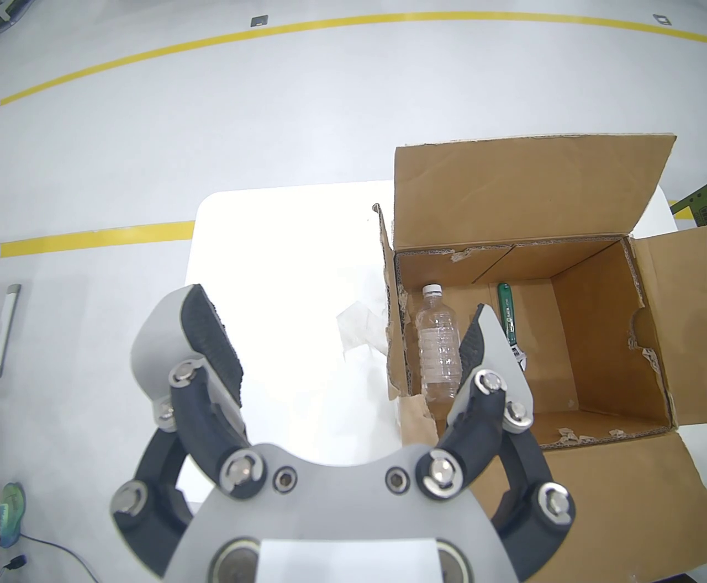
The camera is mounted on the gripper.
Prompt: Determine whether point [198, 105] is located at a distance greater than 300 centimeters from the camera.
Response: No.

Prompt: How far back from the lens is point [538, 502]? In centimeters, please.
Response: 6.3

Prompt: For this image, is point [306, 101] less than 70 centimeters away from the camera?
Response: No.

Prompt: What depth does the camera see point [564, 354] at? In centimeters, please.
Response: 42.2

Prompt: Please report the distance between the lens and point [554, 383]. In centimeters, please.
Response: 41.2

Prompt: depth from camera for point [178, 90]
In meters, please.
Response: 1.531

